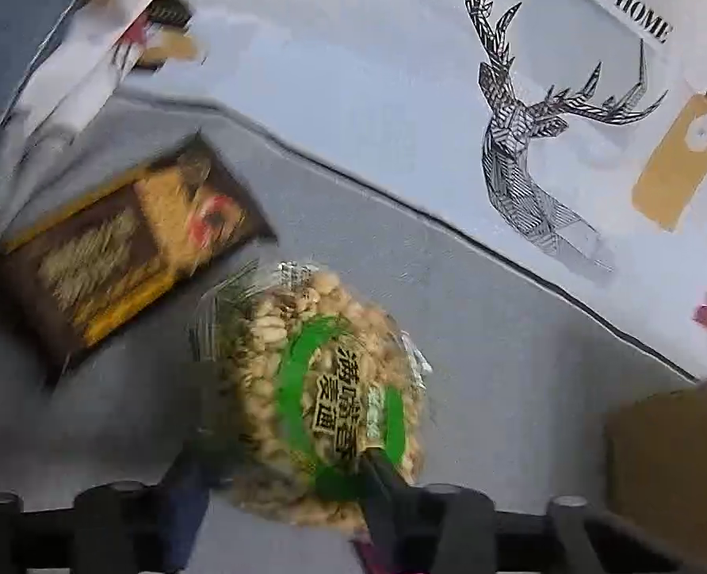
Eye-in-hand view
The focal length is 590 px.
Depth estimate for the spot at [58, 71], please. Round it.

It's about 21 cm away.

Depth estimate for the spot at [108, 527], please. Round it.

It's about 8 cm away.

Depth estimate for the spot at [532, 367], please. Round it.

It's about 30 cm away.

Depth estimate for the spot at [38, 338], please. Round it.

It's about 16 cm away.

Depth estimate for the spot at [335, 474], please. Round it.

It's about 14 cm away.

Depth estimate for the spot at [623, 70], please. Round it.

It's about 37 cm away.

